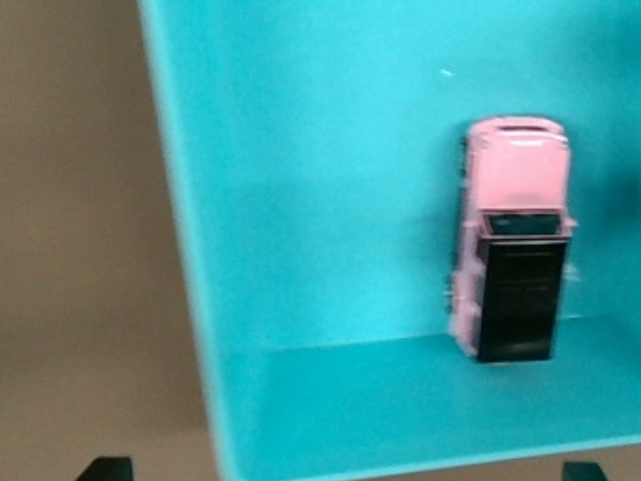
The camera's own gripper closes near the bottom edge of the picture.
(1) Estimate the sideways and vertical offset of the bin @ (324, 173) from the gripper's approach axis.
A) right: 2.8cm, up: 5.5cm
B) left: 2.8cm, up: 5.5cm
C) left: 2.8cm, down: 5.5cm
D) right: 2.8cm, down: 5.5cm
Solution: B) left: 2.8cm, up: 5.5cm
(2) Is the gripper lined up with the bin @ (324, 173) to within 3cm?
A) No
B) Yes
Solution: A) No
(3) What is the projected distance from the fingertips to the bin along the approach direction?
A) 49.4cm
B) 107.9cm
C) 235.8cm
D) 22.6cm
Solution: D) 22.6cm
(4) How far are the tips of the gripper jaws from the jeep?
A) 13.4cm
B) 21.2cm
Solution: B) 21.2cm
